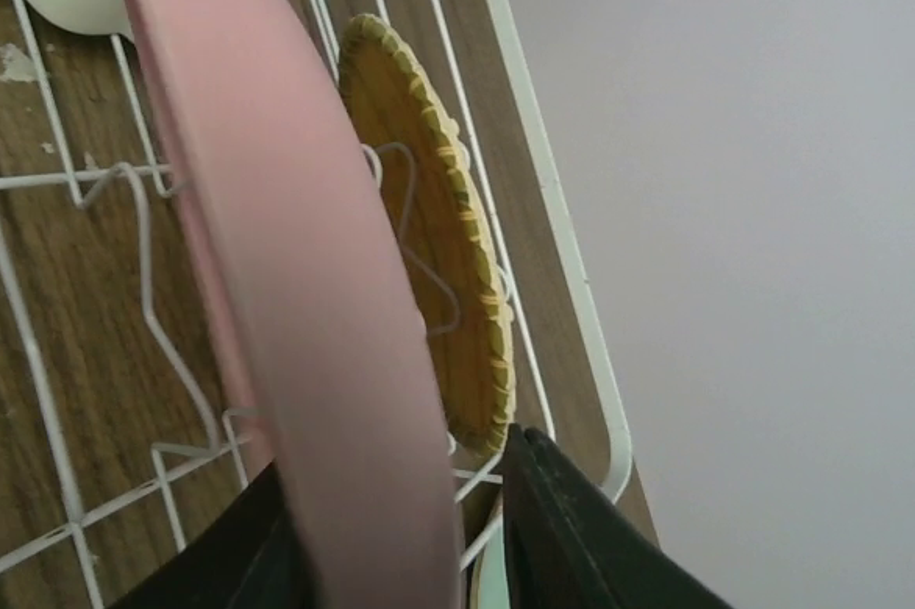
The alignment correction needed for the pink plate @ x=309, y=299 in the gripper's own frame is 1 centimetre left and 3 centimetres up.
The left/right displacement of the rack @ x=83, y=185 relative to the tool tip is 13 centimetres left.
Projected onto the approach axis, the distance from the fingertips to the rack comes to 15 centimetres.
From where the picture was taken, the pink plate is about 7 centimetres away.
